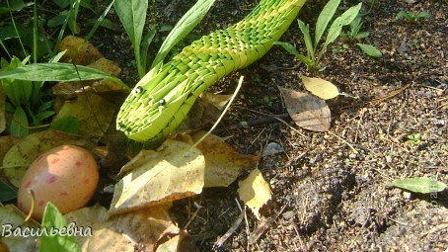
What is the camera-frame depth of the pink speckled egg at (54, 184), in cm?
48.3
